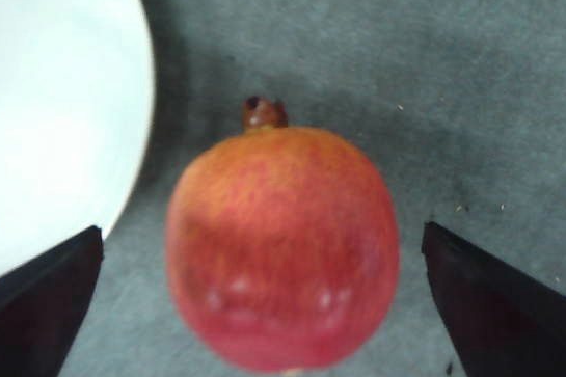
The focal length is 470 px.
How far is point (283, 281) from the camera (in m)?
0.121
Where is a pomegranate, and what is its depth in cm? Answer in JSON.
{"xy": [283, 252], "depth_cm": 12.2}
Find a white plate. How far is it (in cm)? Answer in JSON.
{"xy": [38, 53], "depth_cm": 21.2}
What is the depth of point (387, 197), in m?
0.142
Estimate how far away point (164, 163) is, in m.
0.203
